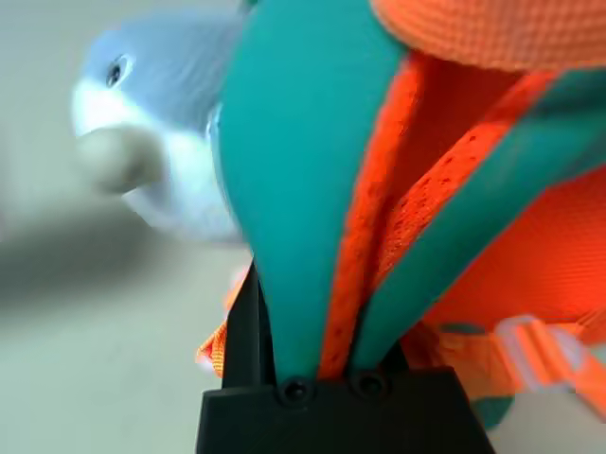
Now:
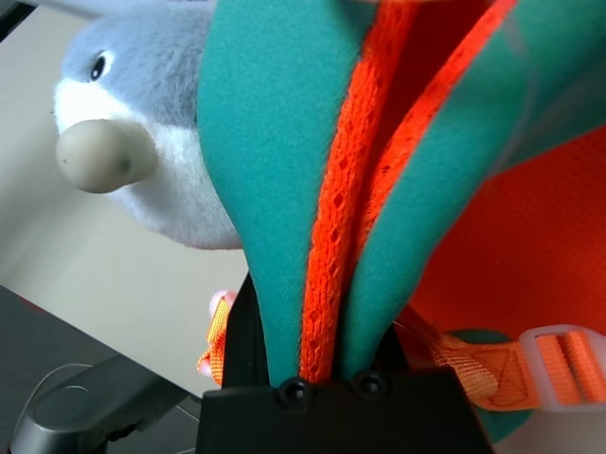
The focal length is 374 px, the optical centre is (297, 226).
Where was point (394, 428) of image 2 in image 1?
on the gripper
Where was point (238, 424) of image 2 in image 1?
on the gripper
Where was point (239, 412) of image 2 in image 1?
on the gripper
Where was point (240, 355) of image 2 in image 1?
on the gripper
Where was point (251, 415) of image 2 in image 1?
on the gripper
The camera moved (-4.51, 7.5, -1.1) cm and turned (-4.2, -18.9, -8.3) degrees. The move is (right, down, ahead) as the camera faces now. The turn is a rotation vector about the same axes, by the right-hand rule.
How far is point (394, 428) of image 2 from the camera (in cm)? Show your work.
Match in image 1: it moves with the camera, so can't triangulate
Depth ≈ 6.2 cm
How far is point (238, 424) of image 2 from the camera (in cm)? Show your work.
Match in image 1: it moves with the camera, so can't triangulate
Depth ≈ 6.3 cm
